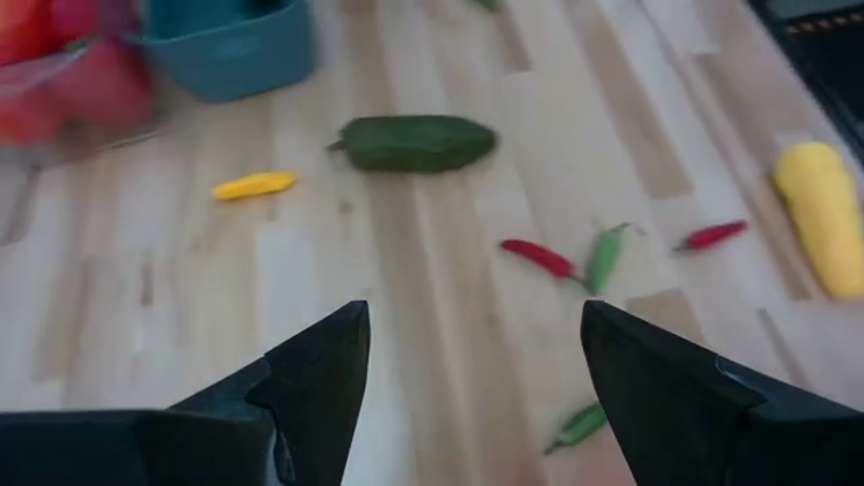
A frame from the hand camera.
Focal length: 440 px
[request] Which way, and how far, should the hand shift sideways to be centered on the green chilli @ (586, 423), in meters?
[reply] right by 0.084 m
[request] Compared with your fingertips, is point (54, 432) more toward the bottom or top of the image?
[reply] bottom
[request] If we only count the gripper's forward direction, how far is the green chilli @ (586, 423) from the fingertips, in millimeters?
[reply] 125 mm
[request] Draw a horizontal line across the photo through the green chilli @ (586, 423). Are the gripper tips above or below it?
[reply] above
